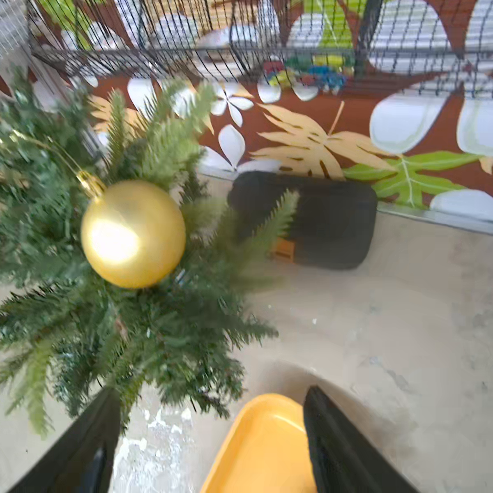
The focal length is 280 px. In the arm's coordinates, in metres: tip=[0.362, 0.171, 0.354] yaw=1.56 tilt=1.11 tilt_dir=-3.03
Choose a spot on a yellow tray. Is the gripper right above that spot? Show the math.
Yellow tray: pixel (262, 461)
Spot straight below the gripper: (269, 447)
Gap right in the picture ≈ -0.011 m
Gap up in the picture ≈ -0.013 m
Picture right, in the arm's axes = (cos(yaw), sin(yaw)) = (cos(1.56), sin(1.56)) = (0.011, 1.000)
Picture up, in the arm's axes = (-sin(yaw), cos(yaw)) = (-1.000, 0.011)
Move = gap right × picture right + gap up × picture up = -0.011 × (0.011, 1.000) + (-0.013) × (-1.000, 0.011) = (0.013, -0.011) m
New position = tip + move = (0.362, 0.171) + (0.013, -0.011) = (0.375, 0.160) m
Distance to move = √(0.013² + (-0.011)²) = 0.017 m
Lined up (within 0.02 m)? 0.017 < 0.02, so yes
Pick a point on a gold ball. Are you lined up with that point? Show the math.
Gold ball: pixel (133, 238)
Spot straight below the gripper: (269, 447)
Gap right in the picture ≈ -0.040 m
Gap up in the picture ≈ 0.070 m
Picture right, in the arm's axes = (cos(yaw), sin(yaw)) = (cos(1.56), sin(1.56)) = (0.011, 1.000)
Picture up, in the arm's axes = (-sin(yaw), cos(yaw)) = (-1.000, 0.011)
Move = gap right × picture right + gap up × picture up = -0.040 × (0.011, 1.000) + 0.070 × (-1.000, 0.011) = (-0.070, -0.039) m
New position = tip + move = (0.362, 0.171) + (-0.070, -0.039) = (0.292, 0.132) m
Distance to move = √((-0.070)² + (-0.039)²) = 0.080 m
Lined up (within 0.02 m)? 0.080 ≥ 0.02, so no
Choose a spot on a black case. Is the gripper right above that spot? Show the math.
Black case: pixel (330, 233)
Spot straight below the gripper: (269, 447)
Gap right in the picture ≈ 0.126 m
Gap up in the picture ≈ 0.252 m
Picture right, in the arm's axes = (cos(yaw), sin(yaw)) = (cos(1.56), sin(1.56)) = (0.011, 1.000)
Picture up, in the arm's axes = (-sin(yaw), cos(yaw)) = (-1.000, 0.011)
Move = gap right × picture right + gap up × picture up = 0.126 × (0.011, 1.000) + 0.252 × (-1.000, 0.011) = (-0.251, 0.129) m
New position = tip + move = (0.362, 0.171) + (-0.251, 0.129) = (0.111, 0.300) m
Distance to move = √((-0.251)² + 0.129²) = 0.282 m
Lined up (within 0.02 m)? 0.282 ≥ 0.02, so no
